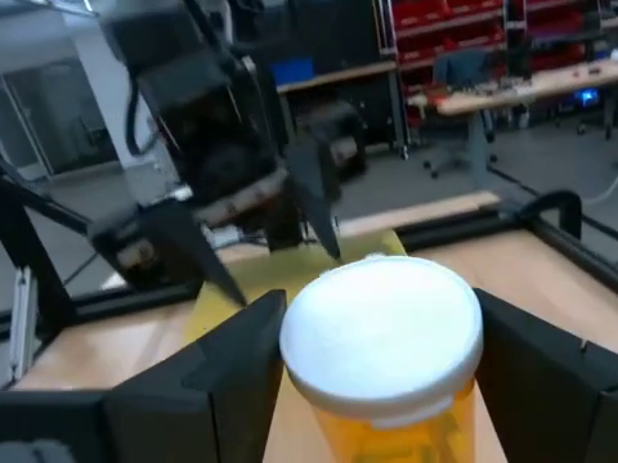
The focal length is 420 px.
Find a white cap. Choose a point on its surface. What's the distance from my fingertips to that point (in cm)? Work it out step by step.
Where the fingertips would meet: pixel (372, 302), depth ≈ 10.9 cm
White cap: pixel (383, 326), depth ≈ 8.5 cm
Ahead = object depth − fingertip depth = 8.5 − 10.9 = -2.4 cm
Right of the fingertips ≈ 0.0 cm
Down from the fingertips ≈ 0.1 cm
Total distance = √(ahead² + right² + down²) = √((-2.4)² + 0.0² + 0.1²) = 2.4 cm
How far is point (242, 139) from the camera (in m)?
0.267
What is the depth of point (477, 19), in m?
3.657
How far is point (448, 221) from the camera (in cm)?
66.7
